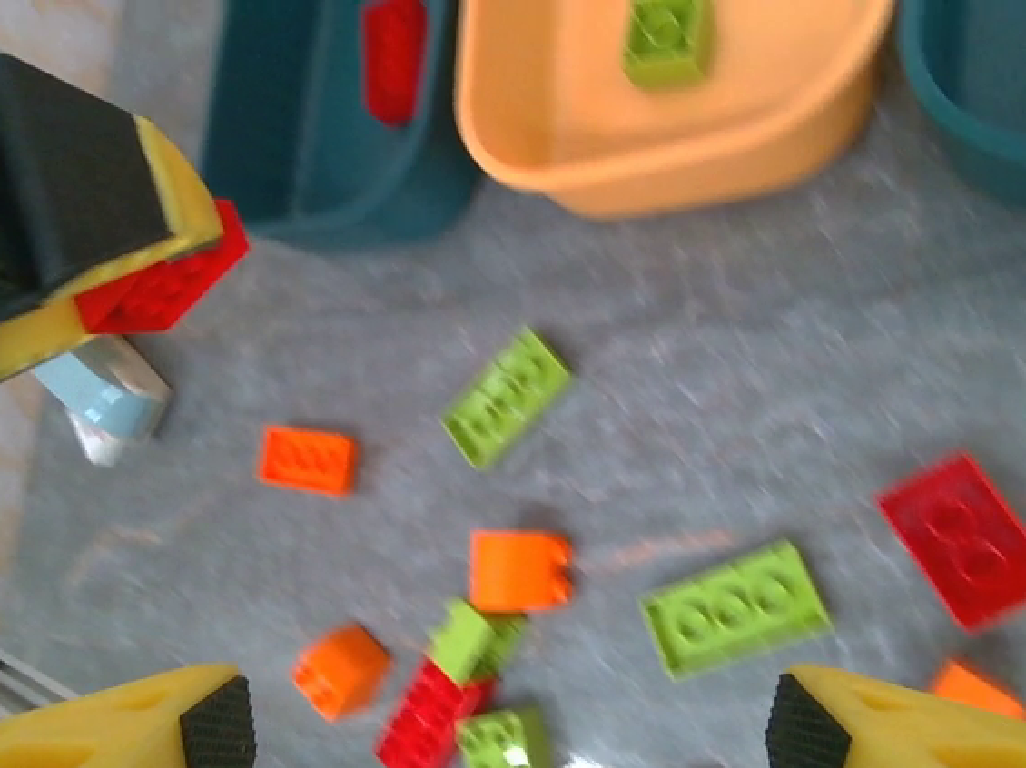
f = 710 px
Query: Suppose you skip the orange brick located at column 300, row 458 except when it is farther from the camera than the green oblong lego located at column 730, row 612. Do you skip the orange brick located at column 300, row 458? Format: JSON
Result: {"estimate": "no"}
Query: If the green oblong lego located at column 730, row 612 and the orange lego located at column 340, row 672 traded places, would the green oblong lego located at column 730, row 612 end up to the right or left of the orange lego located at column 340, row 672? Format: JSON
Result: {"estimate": "left"}
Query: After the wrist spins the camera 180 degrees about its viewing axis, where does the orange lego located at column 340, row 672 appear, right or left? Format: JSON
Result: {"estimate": "right"}
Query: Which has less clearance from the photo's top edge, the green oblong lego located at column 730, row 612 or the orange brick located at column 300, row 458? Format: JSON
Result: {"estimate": "the orange brick"}
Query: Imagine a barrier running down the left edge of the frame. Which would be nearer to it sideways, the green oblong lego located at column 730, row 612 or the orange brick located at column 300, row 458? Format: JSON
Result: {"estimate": "the orange brick"}
